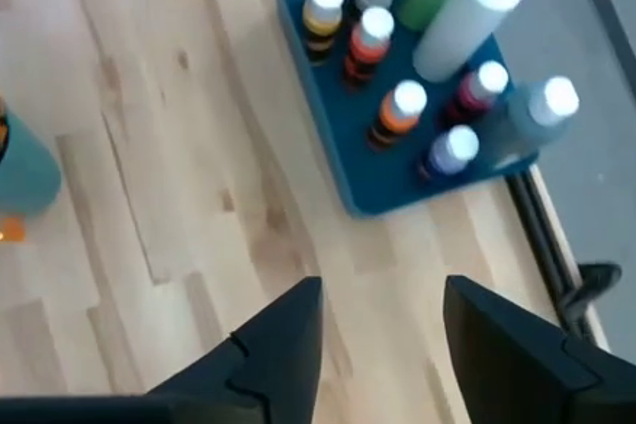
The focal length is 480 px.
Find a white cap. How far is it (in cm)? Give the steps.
Position in the image: (552, 102)
Opposite edges: (543, 85), (563, 119)
Size in the image = √((563 - 543)² + (119 - 85)²) = 39 px
Real size ≈ 2.8 cm
Depth = focal length × real size / size in the image = 480 × 2.8 / 39 = 34.5 cm
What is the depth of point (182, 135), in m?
0.44
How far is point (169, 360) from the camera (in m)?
0.41
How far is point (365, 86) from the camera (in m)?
0.47
